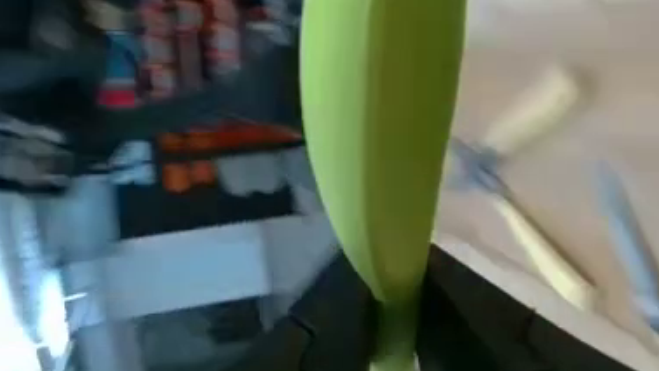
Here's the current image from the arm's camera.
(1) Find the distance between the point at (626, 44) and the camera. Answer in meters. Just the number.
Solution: 0.306
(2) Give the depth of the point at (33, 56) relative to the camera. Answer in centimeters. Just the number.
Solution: 28.8
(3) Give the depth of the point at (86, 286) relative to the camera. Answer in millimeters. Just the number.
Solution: 4582
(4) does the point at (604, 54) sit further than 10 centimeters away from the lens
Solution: Yes.
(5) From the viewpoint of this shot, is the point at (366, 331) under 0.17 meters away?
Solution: Yes.
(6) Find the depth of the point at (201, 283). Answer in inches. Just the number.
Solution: 192.6
